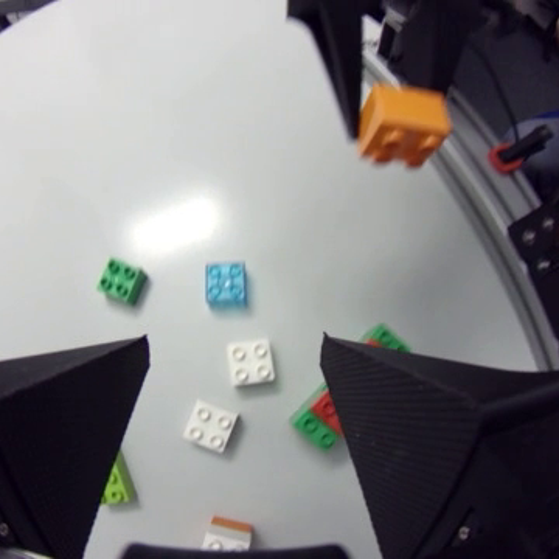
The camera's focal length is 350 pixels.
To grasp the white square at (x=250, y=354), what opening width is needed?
around 3.3 centimetres
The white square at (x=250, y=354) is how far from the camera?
around 25.0 centimetres
